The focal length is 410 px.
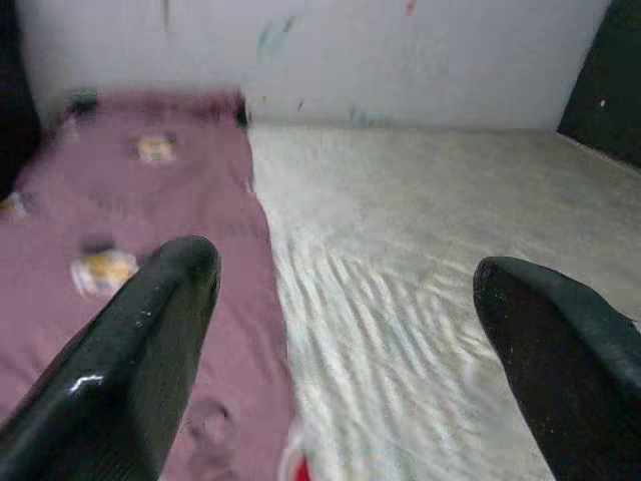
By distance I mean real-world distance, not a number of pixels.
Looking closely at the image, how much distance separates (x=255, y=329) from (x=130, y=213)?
0.395 meters

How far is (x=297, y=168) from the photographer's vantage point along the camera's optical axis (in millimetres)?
1049

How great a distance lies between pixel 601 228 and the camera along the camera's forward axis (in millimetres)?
932

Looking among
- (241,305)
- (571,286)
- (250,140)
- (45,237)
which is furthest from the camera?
(250,140)

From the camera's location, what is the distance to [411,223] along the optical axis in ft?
2.830

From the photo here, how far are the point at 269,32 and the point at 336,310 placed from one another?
0.950 m

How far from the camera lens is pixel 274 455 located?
0.395 meters

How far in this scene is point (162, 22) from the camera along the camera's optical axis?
112.4 cm

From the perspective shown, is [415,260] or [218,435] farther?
[415,260]

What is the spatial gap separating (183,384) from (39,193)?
0.886 meters

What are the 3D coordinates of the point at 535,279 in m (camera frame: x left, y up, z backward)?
(-0.042, -0.008, -0.079)

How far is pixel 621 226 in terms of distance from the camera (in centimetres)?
94.8

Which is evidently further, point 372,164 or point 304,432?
point 372,164

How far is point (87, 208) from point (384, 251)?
1.847 feet

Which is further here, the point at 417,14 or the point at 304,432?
the point at 417,14

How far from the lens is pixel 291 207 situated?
0.871 metres

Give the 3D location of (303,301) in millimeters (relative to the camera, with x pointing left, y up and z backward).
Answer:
(30, -95, -628)

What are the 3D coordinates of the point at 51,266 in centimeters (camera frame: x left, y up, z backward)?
(41.3, -4.0, -61.2)

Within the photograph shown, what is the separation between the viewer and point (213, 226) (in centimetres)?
73.0

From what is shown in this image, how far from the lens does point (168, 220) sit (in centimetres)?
74.3

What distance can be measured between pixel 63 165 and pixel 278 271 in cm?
57.9

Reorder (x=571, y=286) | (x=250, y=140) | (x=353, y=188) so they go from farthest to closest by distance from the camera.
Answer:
(x=250, y=140), (x=353, y=188), (x=571, y=286)

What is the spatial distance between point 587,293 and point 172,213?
2.520 ft
